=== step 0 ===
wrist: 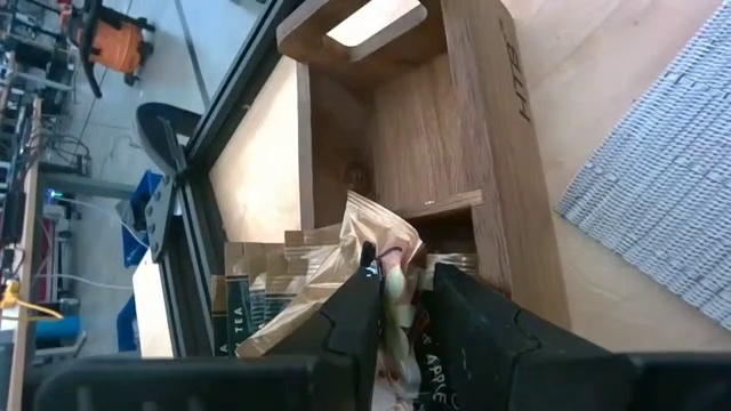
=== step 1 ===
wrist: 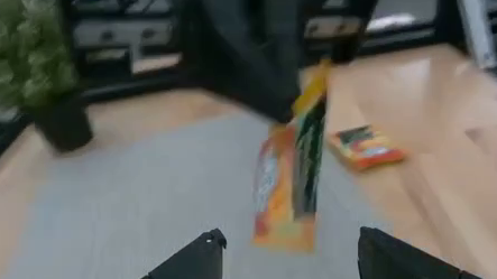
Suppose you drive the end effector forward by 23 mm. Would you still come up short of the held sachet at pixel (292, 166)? yes
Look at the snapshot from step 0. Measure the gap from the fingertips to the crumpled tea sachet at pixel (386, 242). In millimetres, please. 12
